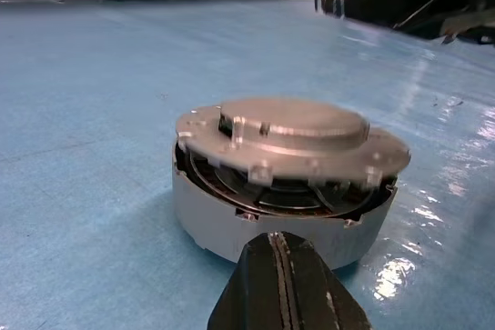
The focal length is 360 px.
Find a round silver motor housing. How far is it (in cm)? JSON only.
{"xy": [302, 168], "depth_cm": 10.9}
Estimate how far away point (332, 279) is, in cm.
7.4
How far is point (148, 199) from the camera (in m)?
0.172
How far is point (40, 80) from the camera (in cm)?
27.3
